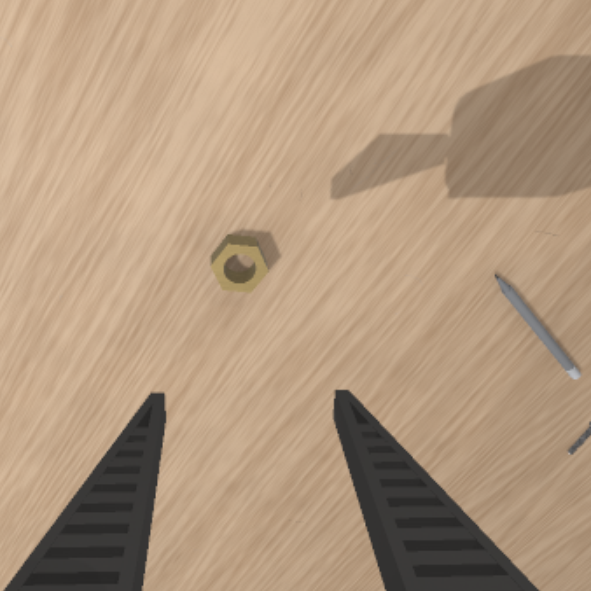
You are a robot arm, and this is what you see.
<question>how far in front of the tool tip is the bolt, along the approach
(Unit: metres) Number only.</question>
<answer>0.155</answer>
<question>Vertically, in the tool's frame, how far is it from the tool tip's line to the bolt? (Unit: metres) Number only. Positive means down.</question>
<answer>0.157</answer>
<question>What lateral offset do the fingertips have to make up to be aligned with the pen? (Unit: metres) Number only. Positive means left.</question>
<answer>-0.208</answer>
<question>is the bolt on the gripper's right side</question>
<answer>Yes.</answer>
